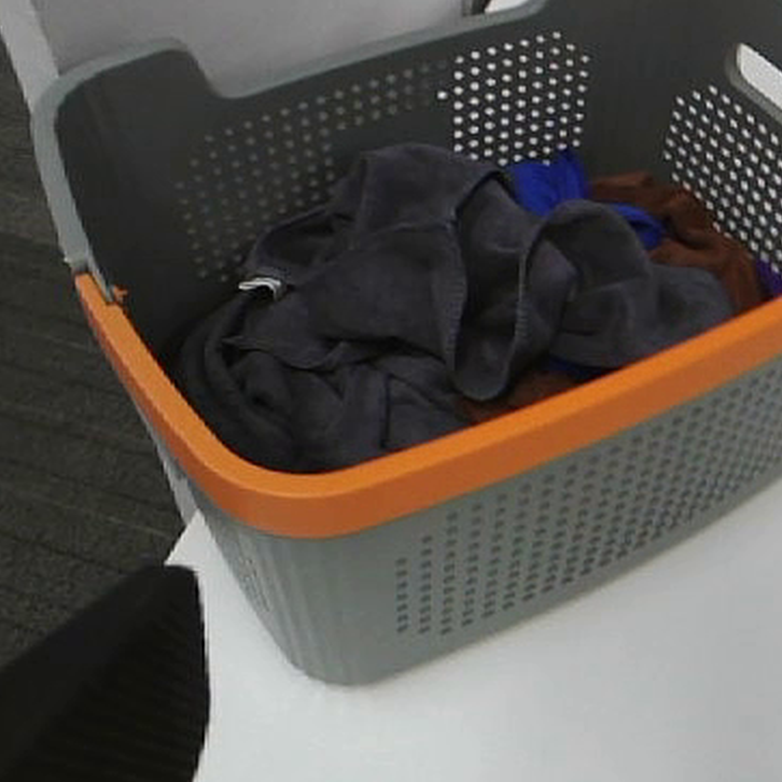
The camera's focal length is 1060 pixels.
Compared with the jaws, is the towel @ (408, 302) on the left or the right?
left
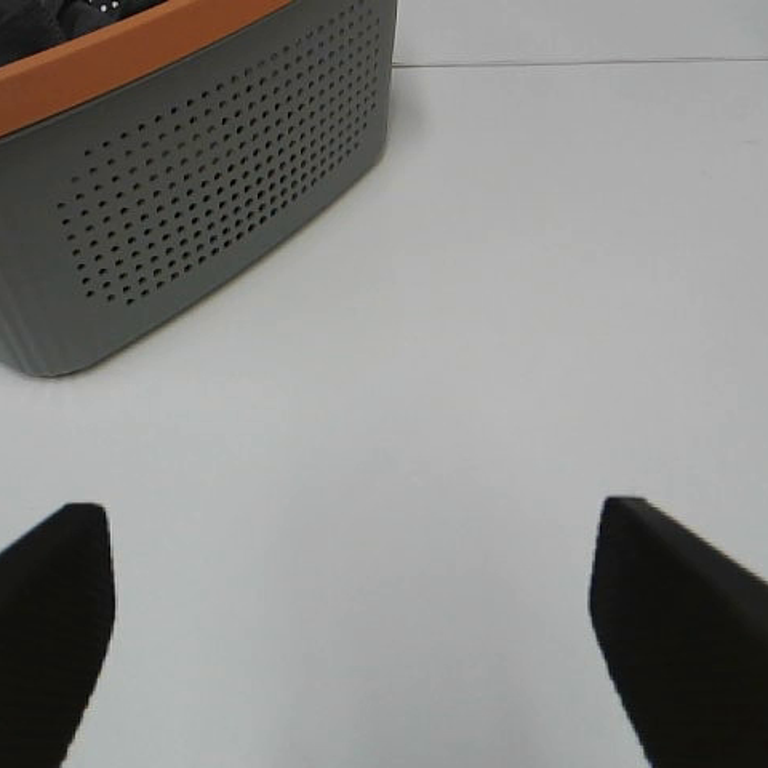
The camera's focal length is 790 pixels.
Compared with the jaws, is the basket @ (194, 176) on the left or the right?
left
